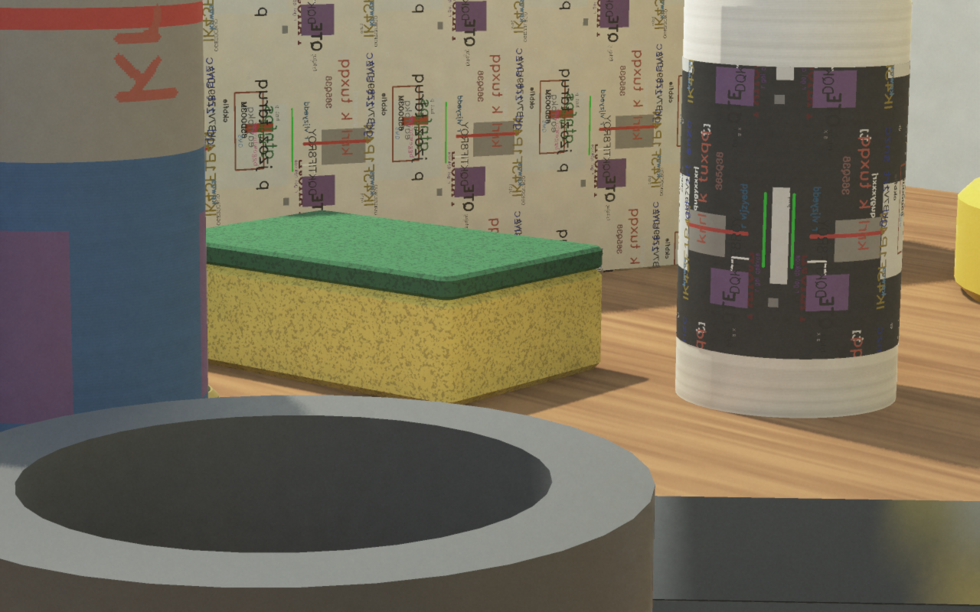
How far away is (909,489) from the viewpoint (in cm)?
51.1

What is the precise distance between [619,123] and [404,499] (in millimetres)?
427

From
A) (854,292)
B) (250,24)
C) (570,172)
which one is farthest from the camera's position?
(570,172)

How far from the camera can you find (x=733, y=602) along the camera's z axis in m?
0.404

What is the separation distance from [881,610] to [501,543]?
12.6 cm

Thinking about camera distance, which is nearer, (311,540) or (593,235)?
(311,540)

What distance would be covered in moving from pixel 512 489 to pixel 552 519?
4.1cm

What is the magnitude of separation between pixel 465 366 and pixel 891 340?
0.356ft

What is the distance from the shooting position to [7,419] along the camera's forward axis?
0.403 meters

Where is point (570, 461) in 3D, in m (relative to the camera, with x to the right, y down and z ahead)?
(0.012, 0.023, 0.339)

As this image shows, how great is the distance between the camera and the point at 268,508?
0.369 metres

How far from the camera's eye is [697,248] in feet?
1.916

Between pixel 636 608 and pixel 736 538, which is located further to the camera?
pixel 736 538

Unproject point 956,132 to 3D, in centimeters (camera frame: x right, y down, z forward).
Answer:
(72.4, -26.9, 358.6)

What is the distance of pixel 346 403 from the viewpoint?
0.375 meters

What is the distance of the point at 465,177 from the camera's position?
29.74 inches

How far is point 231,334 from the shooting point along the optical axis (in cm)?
62.5

